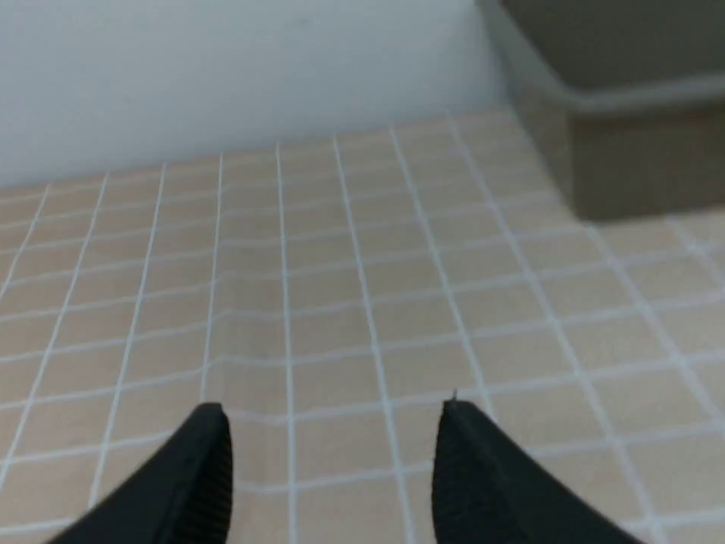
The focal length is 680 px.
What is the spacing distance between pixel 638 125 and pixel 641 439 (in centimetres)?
17.0

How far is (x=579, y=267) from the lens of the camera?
1.360 feet

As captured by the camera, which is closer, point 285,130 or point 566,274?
point 566,274

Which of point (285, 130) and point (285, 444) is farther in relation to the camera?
point (285, 130)

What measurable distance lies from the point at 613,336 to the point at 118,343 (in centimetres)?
27.2

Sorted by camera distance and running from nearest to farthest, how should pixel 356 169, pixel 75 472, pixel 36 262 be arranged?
1. pixel 75 472
2. pixel 36 262
3. pixel 356 169

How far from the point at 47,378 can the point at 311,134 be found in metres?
0.307

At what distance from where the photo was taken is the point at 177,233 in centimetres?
47.8

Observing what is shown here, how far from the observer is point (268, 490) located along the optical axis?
298mm

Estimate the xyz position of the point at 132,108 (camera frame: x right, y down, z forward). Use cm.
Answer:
(-18.8, -13.4, 55.0)

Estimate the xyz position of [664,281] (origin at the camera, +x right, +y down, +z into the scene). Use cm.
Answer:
(17.1, 0.5, 40.1)

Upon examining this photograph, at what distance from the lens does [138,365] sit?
37.0 cm

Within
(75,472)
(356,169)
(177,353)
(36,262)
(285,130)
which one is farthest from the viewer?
(285,130)

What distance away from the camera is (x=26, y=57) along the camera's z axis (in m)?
0.514

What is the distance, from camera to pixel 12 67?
0.517 m

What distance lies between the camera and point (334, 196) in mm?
501

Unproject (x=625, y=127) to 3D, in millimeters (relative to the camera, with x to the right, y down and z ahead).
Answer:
(142, -79, 383)

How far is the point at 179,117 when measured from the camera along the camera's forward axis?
0.559m

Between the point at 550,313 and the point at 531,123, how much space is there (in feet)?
0.588

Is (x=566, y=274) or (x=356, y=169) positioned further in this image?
(x=356, y=169)

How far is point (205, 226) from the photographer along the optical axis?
48.2 centimetres

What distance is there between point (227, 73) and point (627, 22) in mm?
314

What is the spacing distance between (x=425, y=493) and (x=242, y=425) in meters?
0.094
